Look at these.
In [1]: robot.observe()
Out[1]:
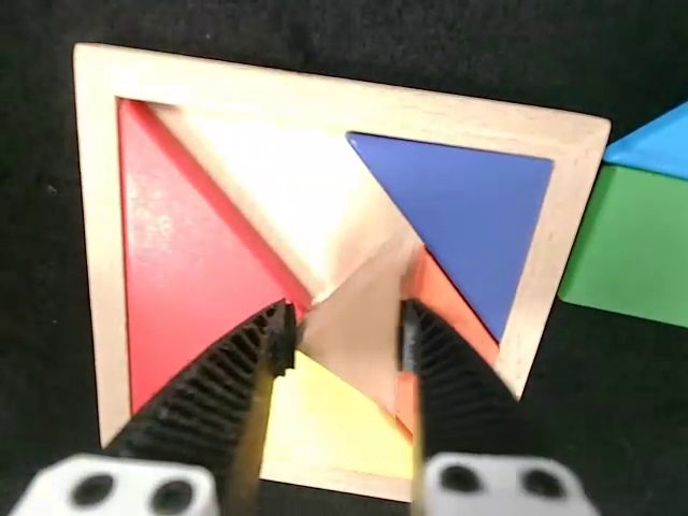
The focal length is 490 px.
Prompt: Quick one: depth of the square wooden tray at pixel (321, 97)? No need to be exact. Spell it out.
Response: One hundred sixteen millimetres.

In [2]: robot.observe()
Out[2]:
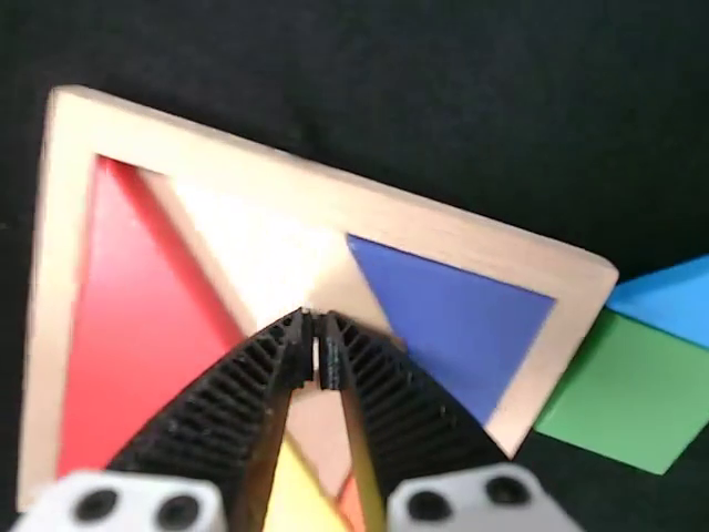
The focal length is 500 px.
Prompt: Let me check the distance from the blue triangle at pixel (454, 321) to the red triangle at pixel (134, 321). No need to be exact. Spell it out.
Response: Seventy-eight millimetres.

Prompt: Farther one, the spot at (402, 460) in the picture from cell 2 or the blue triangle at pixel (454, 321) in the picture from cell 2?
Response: The blue triangle at pixel (454, 321) in the picture from cell 2.

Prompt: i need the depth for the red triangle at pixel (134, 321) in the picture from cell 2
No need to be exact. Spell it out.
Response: One hundred twenty-four millimetres.

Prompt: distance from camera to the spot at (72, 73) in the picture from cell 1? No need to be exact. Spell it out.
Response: One hundred twenty-seven millimetres.

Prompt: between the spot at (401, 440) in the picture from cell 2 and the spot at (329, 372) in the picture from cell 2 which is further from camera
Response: The spot at (329, 372) in the picture from cell 2.

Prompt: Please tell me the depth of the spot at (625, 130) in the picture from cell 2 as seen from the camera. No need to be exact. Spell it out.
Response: One hundred three millimetres.

